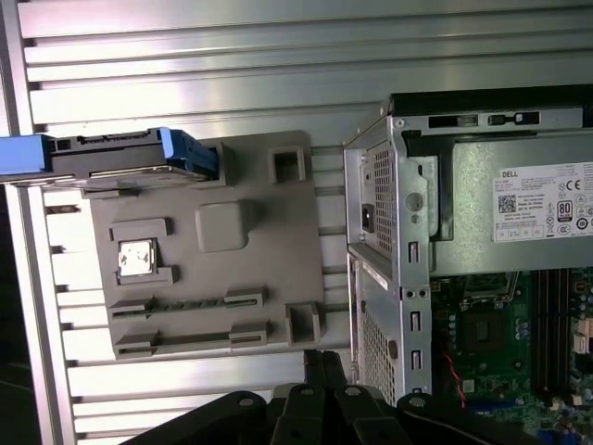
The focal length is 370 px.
1. Which is at less depth: the grey fixture plate located at (214,279) or the disk located at (121,156)?
the disk
2. Which object, pixel (327,116) or pixel (376,360), has more distance to the camera?
pixel (327,116)
3. Please determine how far apart the small square chip located at (137,260) and the grey fixture plate located at (214,279) are.
about 75 millimeters
4. What's the depth of pixel (285,378) in this frame?
about 383 millimeters
